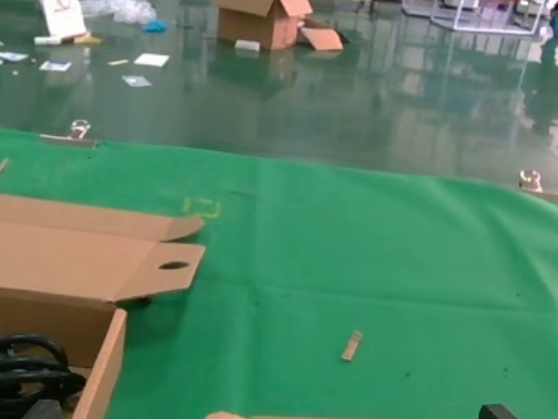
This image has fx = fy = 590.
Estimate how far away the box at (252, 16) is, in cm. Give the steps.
Physical span ≈ 58.7 cm
Endpoints: (218, 12), (298, 22)
Span in pixels = √((298 - 218)² + (22 - 12)²) = 81 px
Depth = focal length × physical span / span in pixels = 590 × 58.7 / 81 = 427.6 cm
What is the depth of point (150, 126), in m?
2.835
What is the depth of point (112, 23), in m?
4.479
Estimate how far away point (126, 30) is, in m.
4.352
